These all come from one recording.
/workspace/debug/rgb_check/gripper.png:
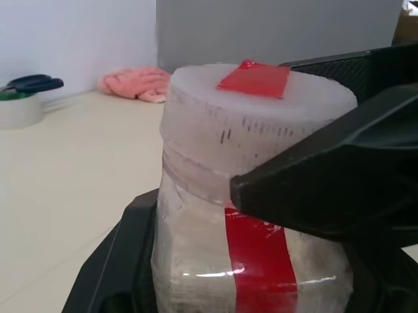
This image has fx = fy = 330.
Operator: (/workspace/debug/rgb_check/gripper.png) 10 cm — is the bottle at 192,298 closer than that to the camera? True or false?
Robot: True.
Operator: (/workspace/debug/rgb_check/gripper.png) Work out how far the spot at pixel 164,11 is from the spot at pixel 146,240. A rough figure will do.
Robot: Roughly 82 cm.
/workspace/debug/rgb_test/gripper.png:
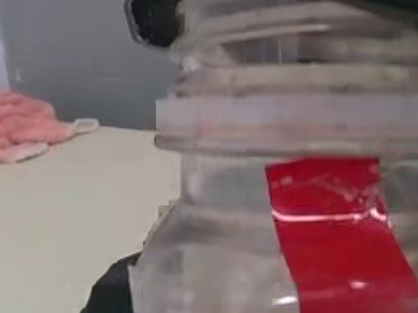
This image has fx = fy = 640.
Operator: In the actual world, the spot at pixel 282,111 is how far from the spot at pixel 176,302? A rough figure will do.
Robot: Roughly 2 cm.
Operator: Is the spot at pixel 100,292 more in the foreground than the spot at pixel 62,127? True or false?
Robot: True.
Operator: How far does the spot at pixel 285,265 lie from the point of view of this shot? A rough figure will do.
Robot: Roughly 6 cm.
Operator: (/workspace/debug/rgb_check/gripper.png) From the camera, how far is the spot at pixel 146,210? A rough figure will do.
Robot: Roughly 7 cm.
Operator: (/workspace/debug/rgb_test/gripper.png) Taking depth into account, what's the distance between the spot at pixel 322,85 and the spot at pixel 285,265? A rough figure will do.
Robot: Roughly 2 cm.
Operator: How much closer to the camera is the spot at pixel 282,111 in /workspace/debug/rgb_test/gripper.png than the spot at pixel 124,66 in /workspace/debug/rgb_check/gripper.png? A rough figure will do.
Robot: 71 cm.
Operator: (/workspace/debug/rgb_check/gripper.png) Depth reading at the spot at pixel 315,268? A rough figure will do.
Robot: Roughly 6 cm.
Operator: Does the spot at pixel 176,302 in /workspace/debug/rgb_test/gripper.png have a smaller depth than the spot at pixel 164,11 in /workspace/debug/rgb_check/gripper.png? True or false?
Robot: True.
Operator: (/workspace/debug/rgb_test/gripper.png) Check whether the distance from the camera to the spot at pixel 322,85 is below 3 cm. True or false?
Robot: False.
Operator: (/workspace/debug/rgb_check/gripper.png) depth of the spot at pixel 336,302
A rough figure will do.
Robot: Roughly 6 cm.
